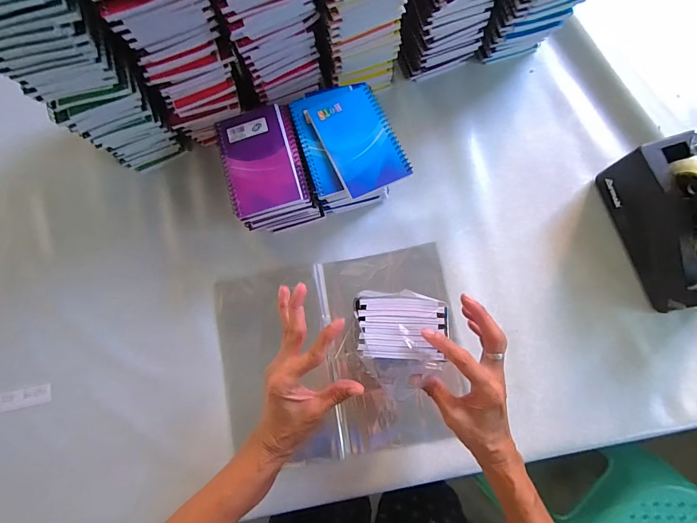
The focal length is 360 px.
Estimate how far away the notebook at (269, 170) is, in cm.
44.0
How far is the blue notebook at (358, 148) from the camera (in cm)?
43.6
